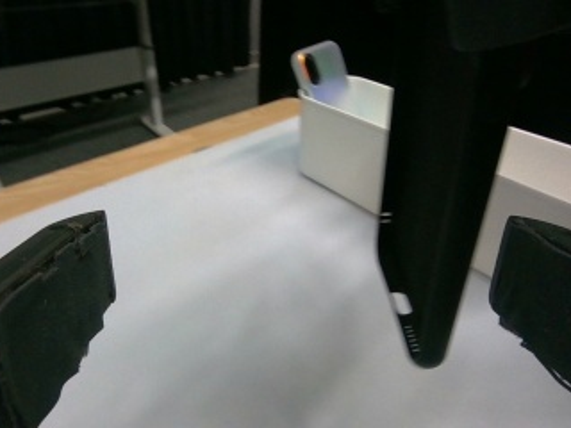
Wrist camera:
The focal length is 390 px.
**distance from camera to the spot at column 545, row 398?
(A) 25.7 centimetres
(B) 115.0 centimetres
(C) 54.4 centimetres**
A

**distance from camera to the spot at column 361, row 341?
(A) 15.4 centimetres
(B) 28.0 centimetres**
B

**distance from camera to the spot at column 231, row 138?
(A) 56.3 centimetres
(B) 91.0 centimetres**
A

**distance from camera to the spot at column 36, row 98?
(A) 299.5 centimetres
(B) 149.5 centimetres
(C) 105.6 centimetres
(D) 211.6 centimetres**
B

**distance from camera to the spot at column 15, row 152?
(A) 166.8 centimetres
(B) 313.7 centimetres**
A

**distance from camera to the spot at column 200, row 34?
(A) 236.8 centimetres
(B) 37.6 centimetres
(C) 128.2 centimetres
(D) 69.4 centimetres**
A

